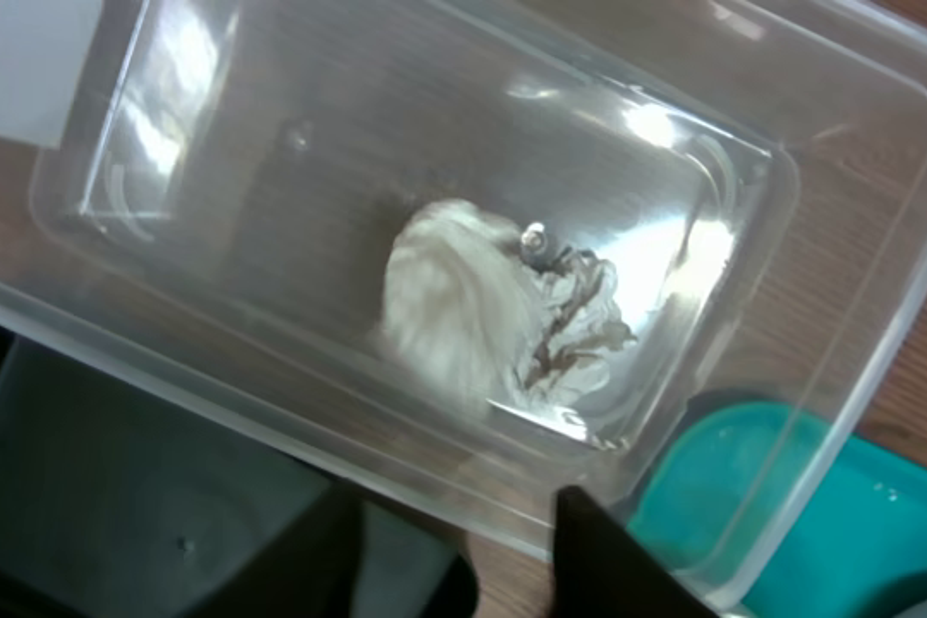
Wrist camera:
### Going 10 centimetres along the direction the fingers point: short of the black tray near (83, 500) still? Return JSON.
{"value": true}

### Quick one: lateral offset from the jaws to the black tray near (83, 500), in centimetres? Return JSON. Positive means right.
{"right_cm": -19.7}

